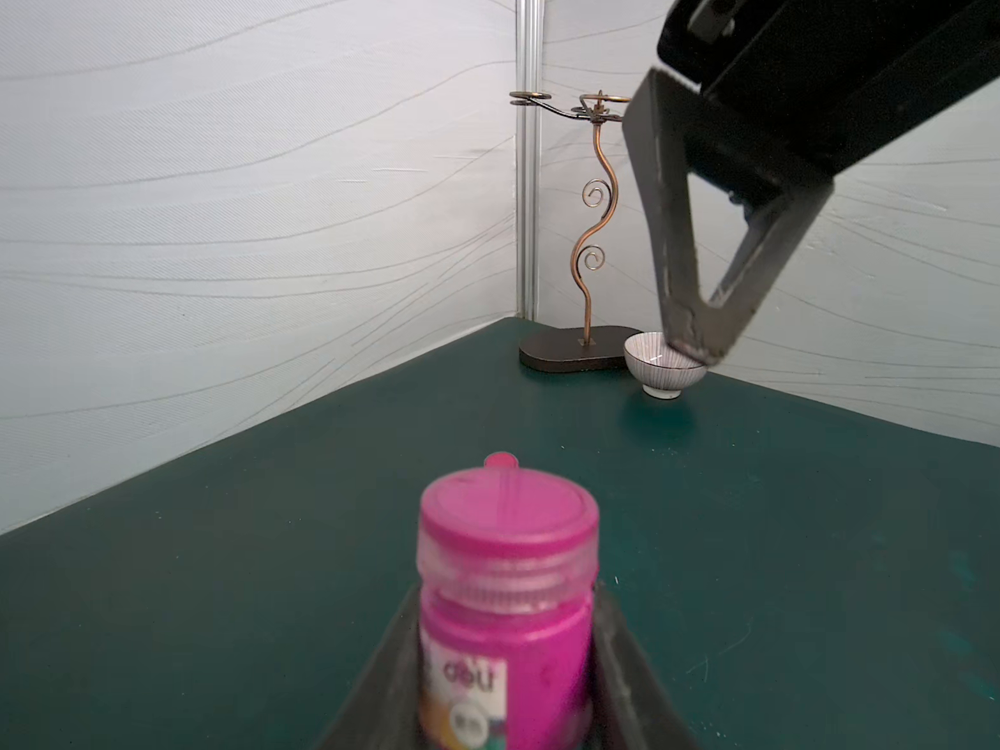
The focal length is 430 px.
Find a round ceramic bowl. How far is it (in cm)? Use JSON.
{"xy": [666, 369], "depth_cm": 53.0}
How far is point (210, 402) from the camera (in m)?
0.486
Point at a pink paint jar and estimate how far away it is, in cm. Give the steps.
Location: (508, 523)
Edge pixels: (421, 608), (591, 610)
Apparent span = √((591 - 421)² + (610 - 608)²) = 170 px
Physical span ≈ 3.0 cm
Distance = focal length × physical span / apparent span = 430 × 3.0 / 170 = 7.6 cm
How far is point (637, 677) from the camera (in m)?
0.072
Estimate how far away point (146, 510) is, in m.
0.400
